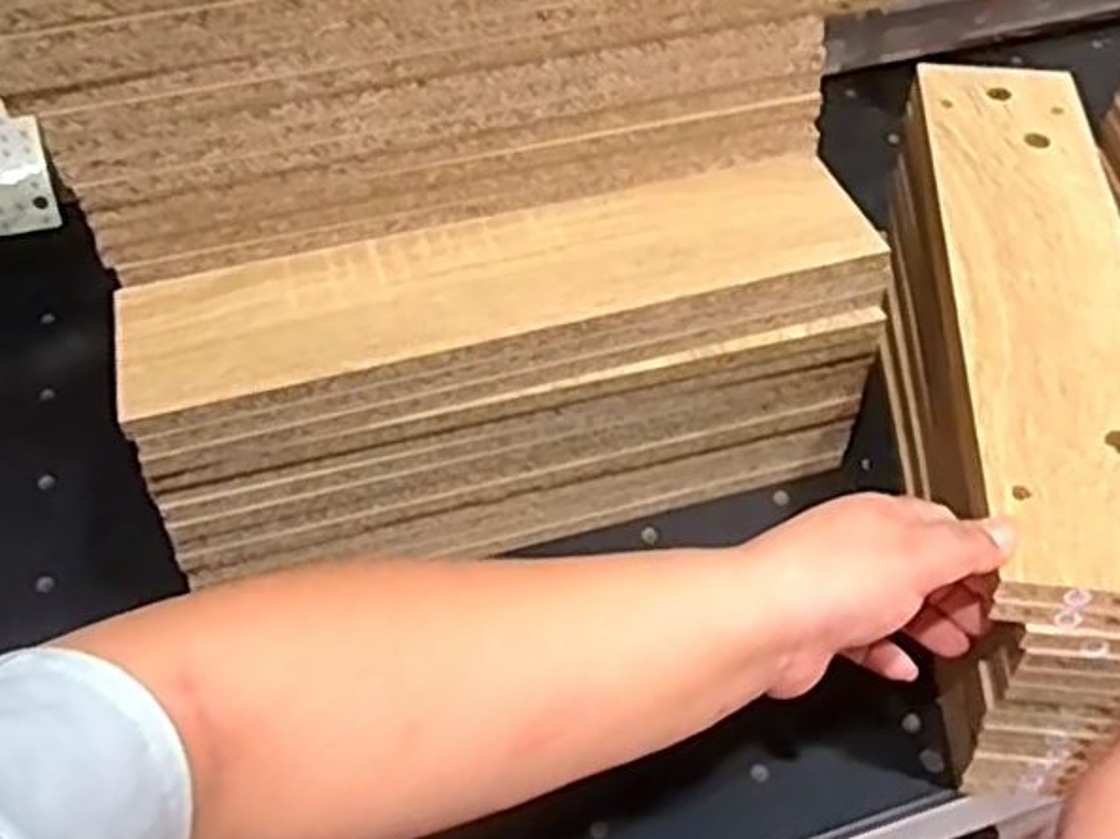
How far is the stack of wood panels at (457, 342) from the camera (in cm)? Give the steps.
Edges: (121, 420), (889, 264)
Physical span: about 42.1 cm
Span in the image = sqrt((889 - 121)^2 + (420 - 264)^2) = 784 px
Focal length: about 1080 px
Depth = focal length * physical span / span in the image = 1080 * 42.1 / 784 = 58.0 cm
